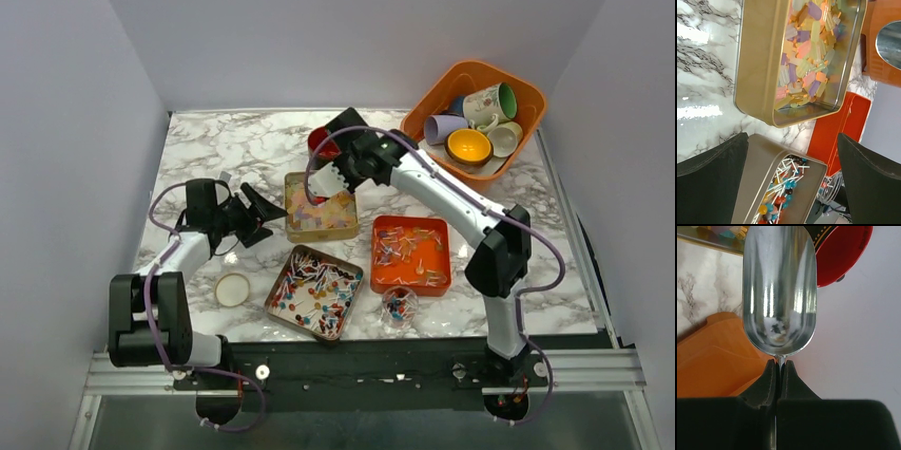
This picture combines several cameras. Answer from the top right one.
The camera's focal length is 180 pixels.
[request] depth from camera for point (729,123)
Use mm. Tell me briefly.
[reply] Point (729,123) appears at a camera distance of 209 mm.
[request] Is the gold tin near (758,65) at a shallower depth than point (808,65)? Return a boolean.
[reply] True
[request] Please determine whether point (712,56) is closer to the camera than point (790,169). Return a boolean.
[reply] True
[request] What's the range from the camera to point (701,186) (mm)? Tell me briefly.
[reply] Point (701,186) lies at roughly 81 mm from the camera.
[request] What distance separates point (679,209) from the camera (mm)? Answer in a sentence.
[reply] Seen from the camera, point (679,209) lies at a depth of 67 mm.
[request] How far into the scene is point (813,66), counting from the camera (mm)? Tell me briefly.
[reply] Point (813,66) is at a depth of 281 mm.
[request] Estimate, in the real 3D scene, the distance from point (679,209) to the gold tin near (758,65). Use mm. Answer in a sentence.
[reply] The distance of point (679,209) from the gold tin near (758,65) is about 133 mm.
